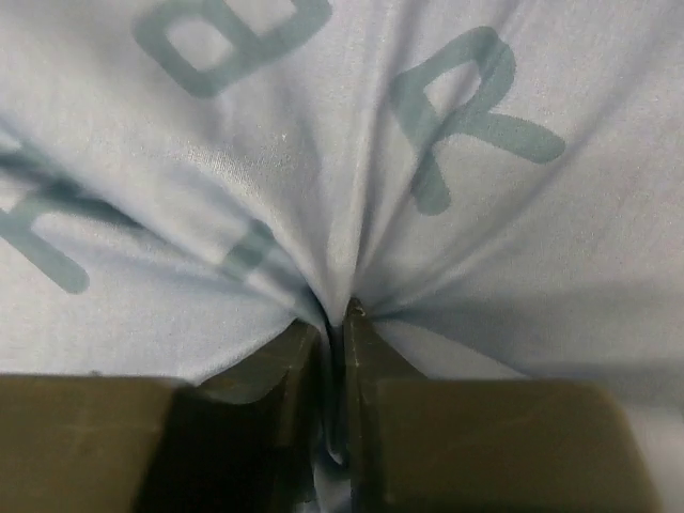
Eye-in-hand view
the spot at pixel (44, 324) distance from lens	0.143 metres
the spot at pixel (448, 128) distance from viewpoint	0.138 metres
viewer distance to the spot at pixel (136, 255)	0.141 metres
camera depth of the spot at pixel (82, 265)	0.144 metres
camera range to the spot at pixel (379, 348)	0.096 metres
